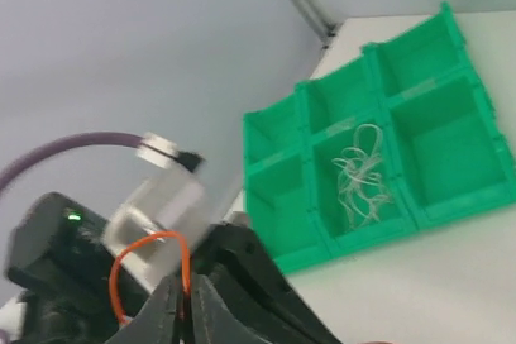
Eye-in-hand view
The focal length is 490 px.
Query: What's the actual width across the green divided tray at pixel x=402, y=120 (inches)? Reply in plain English.
Result: I'd put it at 14.3 in.
Query: What is the depth value of the green divided tray at pixel x=402, y=120 (inches)? Reply in plain English.
Result: Around 27.2 in.
